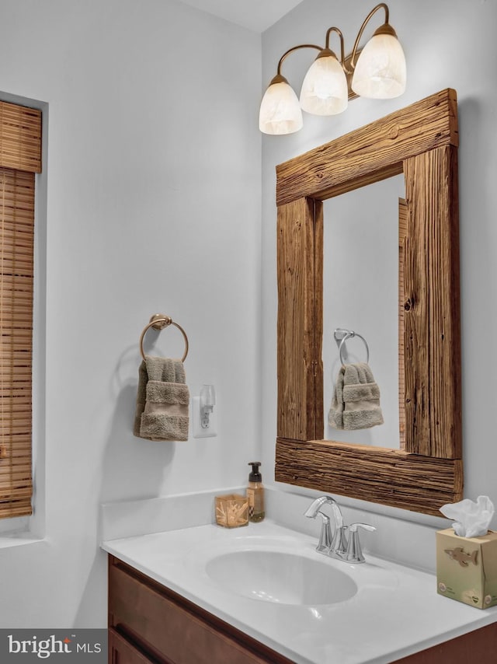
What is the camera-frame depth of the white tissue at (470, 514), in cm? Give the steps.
Edges: (439, 510), (494, 510)
True span across the view ≈ 11.9 cm
Span in the image = 494 - 439 = 55 px
Focal length ≈ 600 px
Distance from the camera = focal length × true span / span in the image = 600 × 11.9 / 55 = 129.8 cm
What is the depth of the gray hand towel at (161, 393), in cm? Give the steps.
Edges: (167, 358), (159, 441)
True span across the view ≈ 24.5 cm
Span in the image = √((167 - 159)² + (441 - 358)²) = 83 px
Distance from the camera = focal length × true span / span in the image = 600 × 24.5 / 83 = 177.1 cm
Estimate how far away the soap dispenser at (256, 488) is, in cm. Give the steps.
Edges: (254, 461), (256, 522)
True span across the view ≈ 19.9 cm
Span in the image = √((256 - 254)² + (522 - 461)²) = 61 px
Distance from the camera = focal length × true span / span in the image = 600 × 19.9 / 61 = 195.7 cm
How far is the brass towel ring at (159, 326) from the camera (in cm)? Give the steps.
Edges: (139, 343), (189, 343)
True span across the view ≈ 15.6 cm
Span in the image = 189 - 139 = 50 px
Distance from the camera = focal length × true span / span in the image = 600 × 15.6 / 50 = 187.2 cm
